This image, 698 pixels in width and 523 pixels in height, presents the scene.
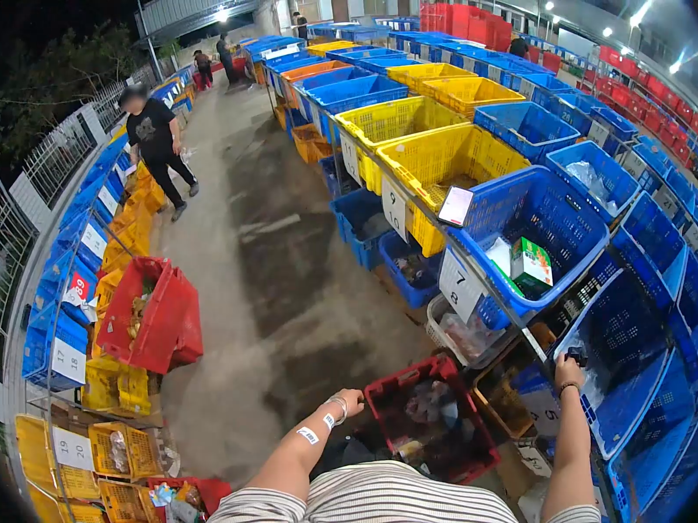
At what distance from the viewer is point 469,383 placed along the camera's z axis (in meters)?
1.007

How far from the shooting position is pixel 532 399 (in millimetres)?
629

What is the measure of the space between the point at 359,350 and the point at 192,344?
1.008m

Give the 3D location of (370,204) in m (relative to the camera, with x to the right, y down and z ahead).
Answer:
(0.136, -0.371, 1.712)

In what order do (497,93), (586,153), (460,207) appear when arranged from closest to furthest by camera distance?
(460,207)
(586,153)
(497,93)

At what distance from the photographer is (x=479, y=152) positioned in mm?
1117

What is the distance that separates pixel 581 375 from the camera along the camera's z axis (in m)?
0.414

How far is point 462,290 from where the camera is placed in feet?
2.575

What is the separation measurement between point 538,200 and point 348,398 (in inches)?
41.17

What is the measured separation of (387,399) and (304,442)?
86.1 cm

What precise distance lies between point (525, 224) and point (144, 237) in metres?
2.938

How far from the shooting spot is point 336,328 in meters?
1.538

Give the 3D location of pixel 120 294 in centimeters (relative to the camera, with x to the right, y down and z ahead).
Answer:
(-127.1, 19.0, 108.0)

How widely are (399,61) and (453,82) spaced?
784 mm

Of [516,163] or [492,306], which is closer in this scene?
[492,306]

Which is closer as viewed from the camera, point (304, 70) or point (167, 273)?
point (167, 273)

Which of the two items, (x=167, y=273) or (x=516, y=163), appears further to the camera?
(x=167, y=273)

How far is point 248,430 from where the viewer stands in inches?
47.41

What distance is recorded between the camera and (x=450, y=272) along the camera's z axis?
0.822m

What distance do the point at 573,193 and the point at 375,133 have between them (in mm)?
1042

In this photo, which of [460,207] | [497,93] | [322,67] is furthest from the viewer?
[322,67]

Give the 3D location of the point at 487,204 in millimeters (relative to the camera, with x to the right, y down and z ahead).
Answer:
(483, -198, 836)

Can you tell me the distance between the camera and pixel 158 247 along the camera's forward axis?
2.075 m
